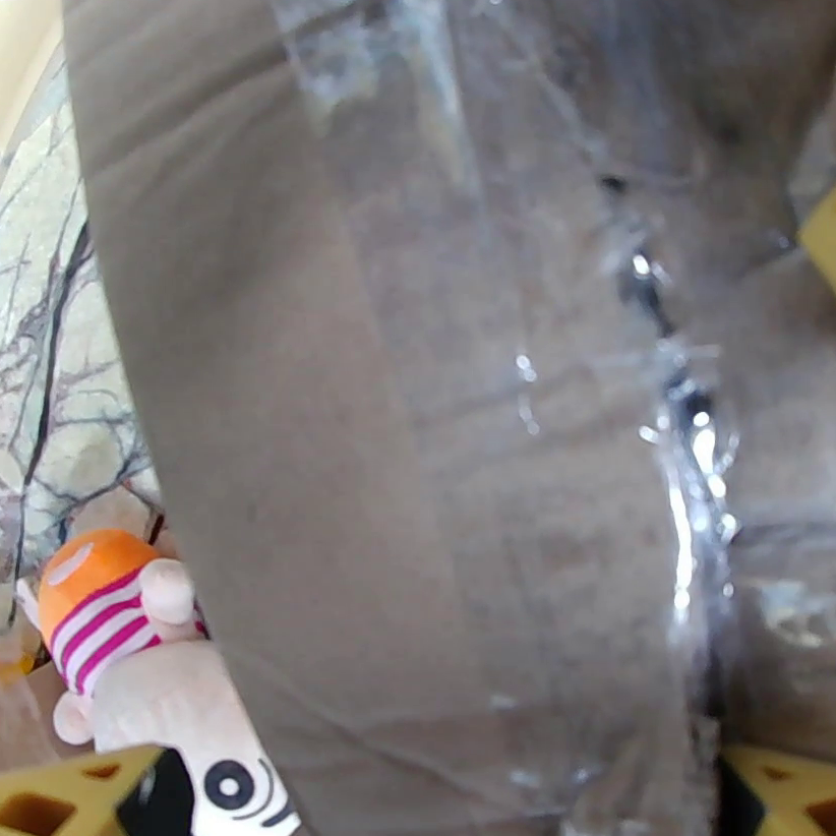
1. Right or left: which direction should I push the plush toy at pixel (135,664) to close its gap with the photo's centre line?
right
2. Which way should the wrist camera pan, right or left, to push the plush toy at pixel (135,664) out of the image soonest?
right
